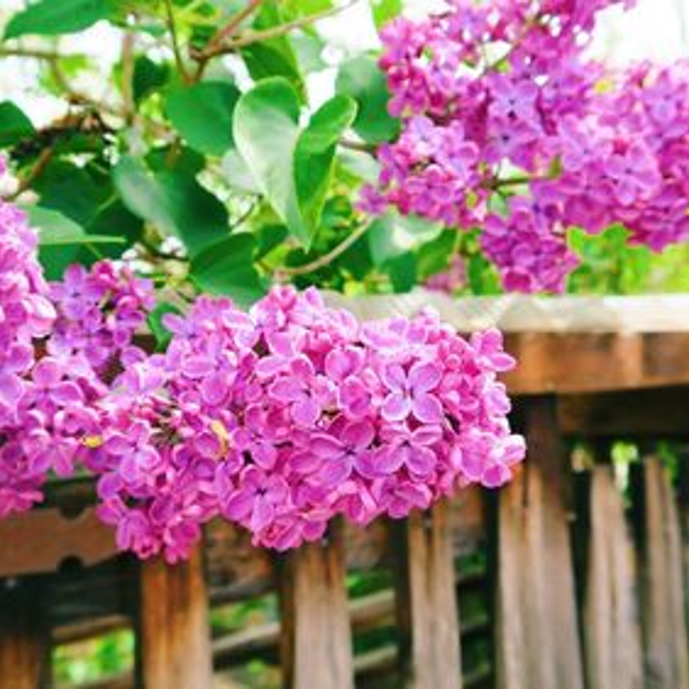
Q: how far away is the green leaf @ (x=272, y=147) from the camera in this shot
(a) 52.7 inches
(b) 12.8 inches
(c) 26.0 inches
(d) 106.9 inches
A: c
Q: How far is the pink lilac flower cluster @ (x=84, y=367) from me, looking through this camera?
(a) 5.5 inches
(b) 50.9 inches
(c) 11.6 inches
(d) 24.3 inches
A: d
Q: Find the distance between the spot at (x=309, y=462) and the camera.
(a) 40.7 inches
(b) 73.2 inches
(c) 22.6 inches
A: c
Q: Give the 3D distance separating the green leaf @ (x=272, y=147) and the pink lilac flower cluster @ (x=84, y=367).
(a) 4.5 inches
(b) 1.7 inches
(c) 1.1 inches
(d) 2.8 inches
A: a
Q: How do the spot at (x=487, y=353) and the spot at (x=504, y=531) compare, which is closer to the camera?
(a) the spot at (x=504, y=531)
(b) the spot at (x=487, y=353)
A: b
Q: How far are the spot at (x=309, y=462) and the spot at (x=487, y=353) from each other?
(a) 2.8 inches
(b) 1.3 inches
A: a
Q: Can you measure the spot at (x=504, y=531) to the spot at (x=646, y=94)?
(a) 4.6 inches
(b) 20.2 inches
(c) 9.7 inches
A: c
